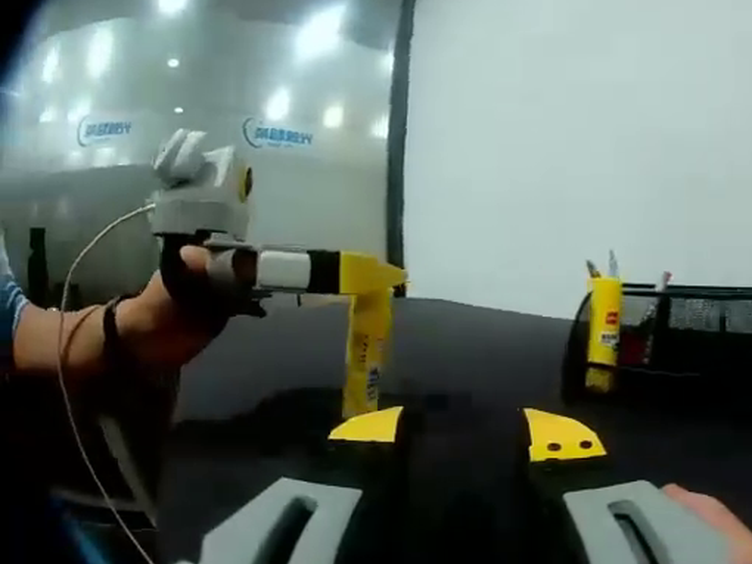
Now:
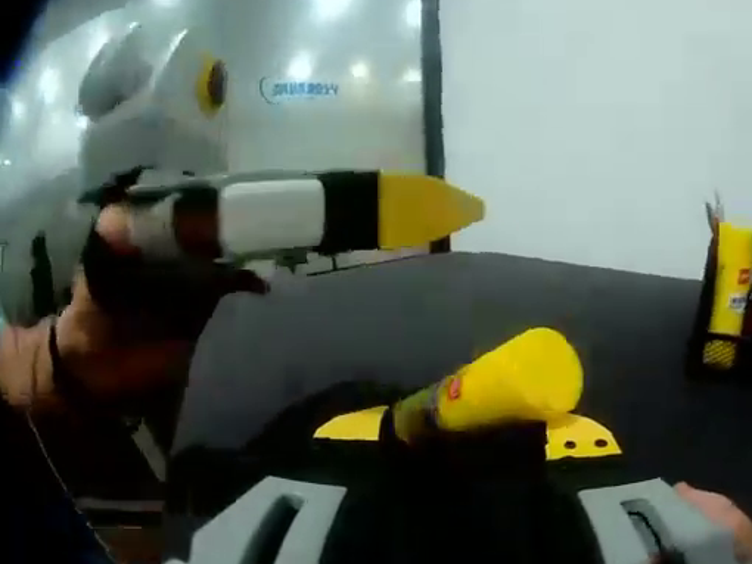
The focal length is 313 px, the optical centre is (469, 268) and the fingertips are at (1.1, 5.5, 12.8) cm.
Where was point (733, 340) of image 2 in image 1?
[608, 369]
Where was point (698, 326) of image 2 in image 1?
[569, 357]
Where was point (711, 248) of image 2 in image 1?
[589, 295]
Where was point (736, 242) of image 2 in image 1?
[604, 289]
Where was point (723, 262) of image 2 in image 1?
[595, 306]
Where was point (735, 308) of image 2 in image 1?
[605, 343]
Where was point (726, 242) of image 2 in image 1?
[596, 290]
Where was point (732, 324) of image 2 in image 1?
[604, 356]
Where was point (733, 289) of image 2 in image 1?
[602, 327]
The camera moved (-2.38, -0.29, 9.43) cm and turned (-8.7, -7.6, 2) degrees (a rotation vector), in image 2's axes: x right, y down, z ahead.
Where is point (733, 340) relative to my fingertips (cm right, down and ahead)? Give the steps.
Match in image 1: (608, 369)
Lens distortion: too large to triangulate
Estimated depth ≈ 16.1 cm
Right of the camera ≈ 19.0 cm
Down from the camera ≈ 5.2 cm
Offset = (right, down, depth) - fingertips = (19.0, 5.2, 16.1) - (1.1, 5.5, 12.8) = (17.9, -0.3, 3.3) cm
Between the fingers? no
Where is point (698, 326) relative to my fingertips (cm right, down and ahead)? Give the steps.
Match in image 1: (569, 357)
Lens distortion: too large to triangulate
Estimated depth ≈ 19.1 cm
Right of the camera ≈ 17.6 cm
Down from the camera ≈ 4.4 cm
Offset = (right, down, depth) - fingertips = (17.6, 4.4, 19.1) - (1.1, 5.5, 12.8) = (16.5, -1.1, 6.3) cm
Between the fingers? no
